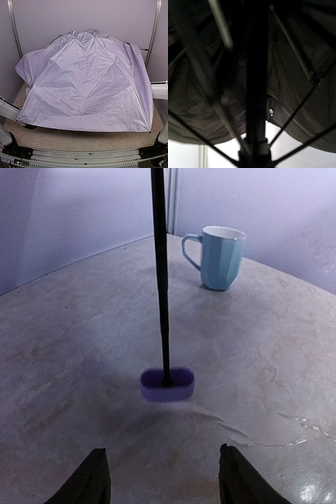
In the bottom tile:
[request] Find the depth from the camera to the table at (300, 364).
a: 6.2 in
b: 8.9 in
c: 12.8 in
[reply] c
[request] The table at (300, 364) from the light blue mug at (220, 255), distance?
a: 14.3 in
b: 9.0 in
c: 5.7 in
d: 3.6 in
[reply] b
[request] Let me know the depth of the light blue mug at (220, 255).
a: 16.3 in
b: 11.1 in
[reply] a
